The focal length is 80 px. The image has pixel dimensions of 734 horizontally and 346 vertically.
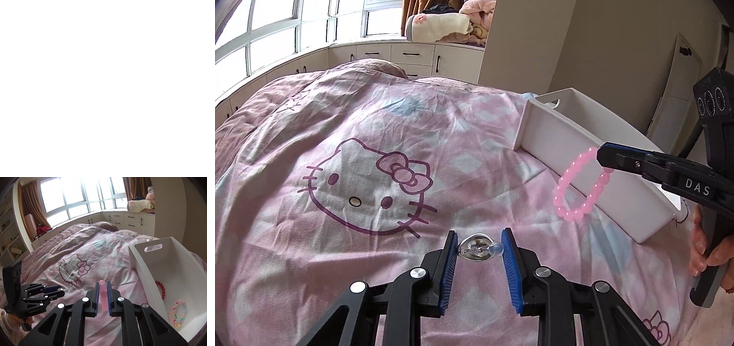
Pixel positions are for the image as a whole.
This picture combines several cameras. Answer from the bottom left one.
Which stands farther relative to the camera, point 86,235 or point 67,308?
point 86,235

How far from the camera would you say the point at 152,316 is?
4.9 centimetres

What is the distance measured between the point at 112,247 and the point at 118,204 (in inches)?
86.21

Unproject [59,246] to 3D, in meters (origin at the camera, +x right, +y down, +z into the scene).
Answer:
(-0.285, -0.111, 0.446)

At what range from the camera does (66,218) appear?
1.804m

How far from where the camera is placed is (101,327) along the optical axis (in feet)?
0.507

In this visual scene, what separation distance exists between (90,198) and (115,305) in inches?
110.83

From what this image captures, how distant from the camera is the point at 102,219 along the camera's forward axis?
1.817 m

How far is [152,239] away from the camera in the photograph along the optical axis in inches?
15.16

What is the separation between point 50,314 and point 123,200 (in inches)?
95.48

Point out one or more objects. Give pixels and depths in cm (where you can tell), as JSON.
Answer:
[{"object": "red bead bracelet", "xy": [161, 289]}, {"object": "white box", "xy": [142, 270], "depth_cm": 15.1}, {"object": "pink bead bracelet", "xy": [103, 287]}]

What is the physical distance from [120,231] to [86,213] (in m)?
1.975

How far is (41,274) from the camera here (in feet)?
1.054

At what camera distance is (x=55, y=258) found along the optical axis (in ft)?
1.262

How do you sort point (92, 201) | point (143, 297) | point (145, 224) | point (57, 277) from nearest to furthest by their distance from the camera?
point (143, 297), point (57, 277), point (145, 224), point (92, 201)

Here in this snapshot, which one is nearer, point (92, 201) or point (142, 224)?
point (142, 224)

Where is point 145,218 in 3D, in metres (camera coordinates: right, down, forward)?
(0.678, -0.730, 1.002)

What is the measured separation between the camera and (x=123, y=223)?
4.752 ft
